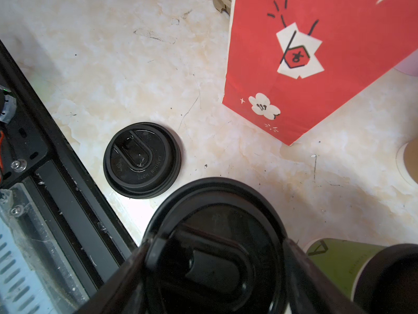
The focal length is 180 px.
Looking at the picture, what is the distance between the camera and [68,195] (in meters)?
0.23

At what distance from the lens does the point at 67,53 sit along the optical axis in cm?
27.5

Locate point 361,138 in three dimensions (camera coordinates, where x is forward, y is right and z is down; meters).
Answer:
(0.233, 0.211, -0.024)

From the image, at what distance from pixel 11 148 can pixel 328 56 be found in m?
0.35

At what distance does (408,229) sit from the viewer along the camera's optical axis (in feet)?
0.68

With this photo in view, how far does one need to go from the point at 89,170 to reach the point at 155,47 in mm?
194

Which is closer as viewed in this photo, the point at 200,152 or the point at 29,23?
the point at 200,152

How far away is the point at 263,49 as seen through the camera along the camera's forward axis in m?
0.13

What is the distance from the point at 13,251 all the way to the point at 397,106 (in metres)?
0.52

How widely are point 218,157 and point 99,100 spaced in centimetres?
18.6

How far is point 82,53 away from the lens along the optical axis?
0.27 meters

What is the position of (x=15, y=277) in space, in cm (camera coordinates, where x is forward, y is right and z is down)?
(21.0, -21.2, 12.4)

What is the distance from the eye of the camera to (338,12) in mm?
83

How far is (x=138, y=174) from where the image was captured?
0.20 m

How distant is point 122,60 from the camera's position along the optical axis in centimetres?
26.9

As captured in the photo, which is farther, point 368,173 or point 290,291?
point 368,173

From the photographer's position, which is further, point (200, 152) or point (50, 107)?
point (50, 107)

